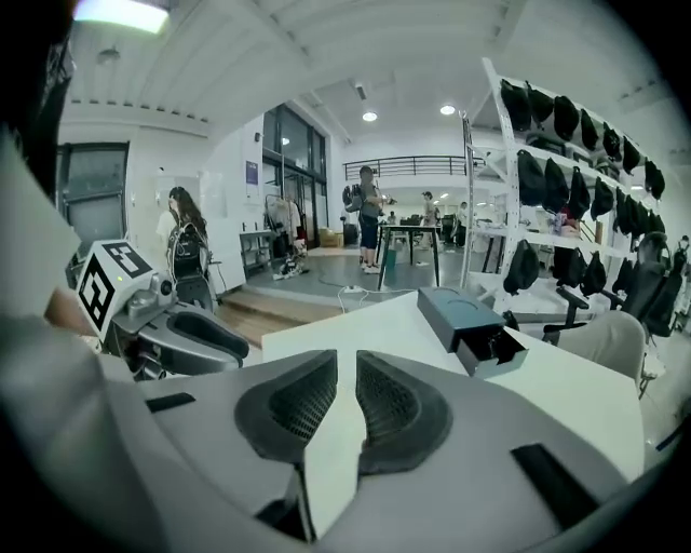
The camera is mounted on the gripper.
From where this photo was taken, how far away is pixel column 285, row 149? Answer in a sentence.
The camera sees pixel column 285, row 149 at a depth of 3.71m.
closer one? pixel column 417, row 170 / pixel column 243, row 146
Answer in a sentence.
In the comparison between pixel column 417, row 170 and pixel column 243, row 146, the closer to the camera is pixel column 243, row 146.
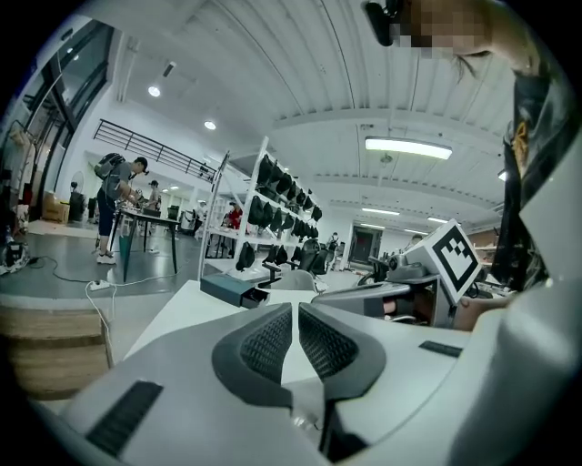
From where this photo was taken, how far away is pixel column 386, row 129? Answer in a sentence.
The camera sees pixel column 386, row 129 at a depth of 1.44m.
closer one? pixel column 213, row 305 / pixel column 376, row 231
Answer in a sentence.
In the comparison between pixel column 213, row 305 and pixel column 376, row 231, the closer to the camera is pixel column 213, row 305.
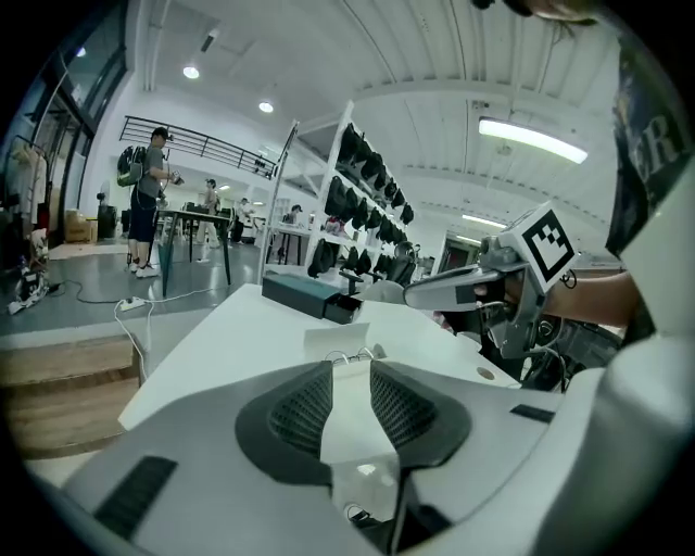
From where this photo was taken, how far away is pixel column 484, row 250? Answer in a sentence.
The camera sees pixel column 484, row 250 at a depth of 0.17m.
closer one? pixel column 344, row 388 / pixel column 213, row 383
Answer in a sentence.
In the comparison between pixel column 344, row 388 and pixel column 213, row 383, the closer to the camera is pixel column 213, row 383.
